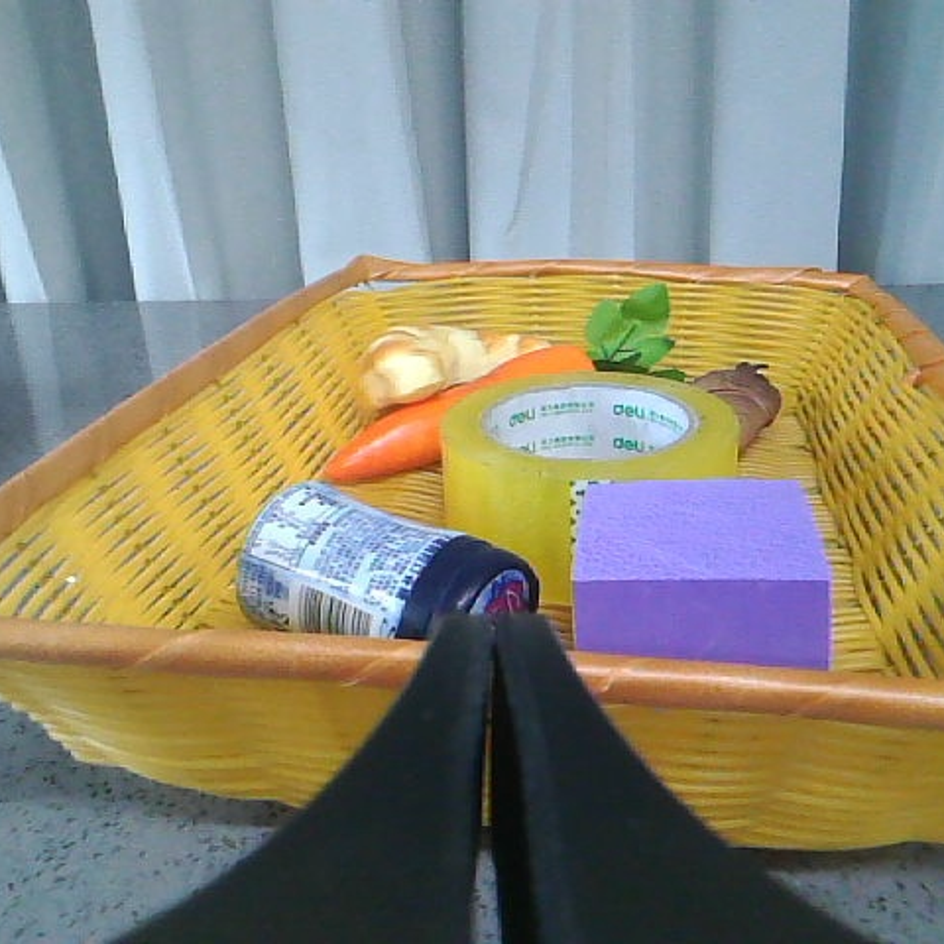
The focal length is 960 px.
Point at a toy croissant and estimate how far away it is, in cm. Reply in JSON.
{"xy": [421, 358], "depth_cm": 43.9}
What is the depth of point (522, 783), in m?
0.08
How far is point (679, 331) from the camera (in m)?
0.51
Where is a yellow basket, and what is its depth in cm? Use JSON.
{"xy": [107, 512], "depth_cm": 30.3}
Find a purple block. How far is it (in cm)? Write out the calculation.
Location: (705, 567)
Edges: (573, 563), (832, 576)
Apparent size = √((832 - 573)² + (576 - 563)²) = 259 px
Actual size ≈ 5.9 cm
Distance = focal length × actual size / apparent size = 960 × 5.9 / 259 = 21.9 cm
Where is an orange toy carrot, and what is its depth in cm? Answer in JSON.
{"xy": [392, 443], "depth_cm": 42.0}
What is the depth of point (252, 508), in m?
0.37
